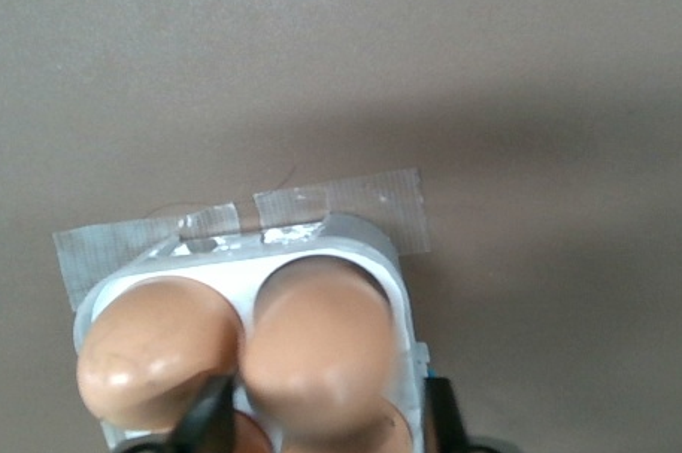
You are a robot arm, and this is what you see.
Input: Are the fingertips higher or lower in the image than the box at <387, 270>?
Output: lower
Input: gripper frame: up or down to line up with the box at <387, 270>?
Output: up
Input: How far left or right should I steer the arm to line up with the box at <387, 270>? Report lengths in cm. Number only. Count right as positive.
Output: +1.6
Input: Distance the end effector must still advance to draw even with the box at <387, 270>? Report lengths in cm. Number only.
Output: 0.8
